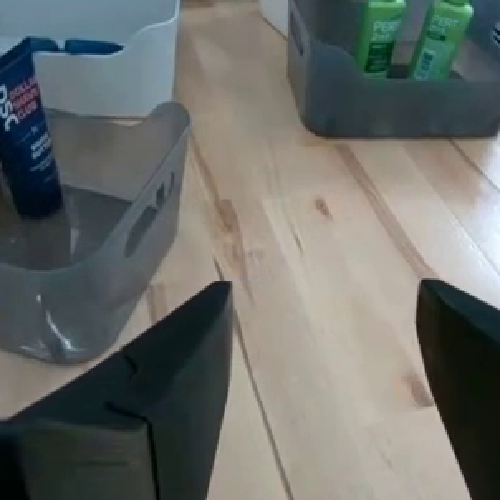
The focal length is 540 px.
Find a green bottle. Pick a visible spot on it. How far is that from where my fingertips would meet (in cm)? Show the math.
Where the fingertips would meet: at (337, 309), depth ~ 10.9 cm
Green bottle: at (447, 20), depth ~ 46.0 cm
Forward = object depth - fingertip depth = 46.0 - 10.9 = 35.1 cm
Right of the fingertips ~ 12.9 cm
Down from the fingertips ~ -18.7 cm
Straight-line distance = sqrt(forward**2 + right**2 + down**2) = sqrt(35.1**2 + 12.9**2 + (-18.7)**2) = 41.8 cm
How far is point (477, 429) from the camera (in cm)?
8.5
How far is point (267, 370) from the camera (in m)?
0.281
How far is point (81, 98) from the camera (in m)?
0.404
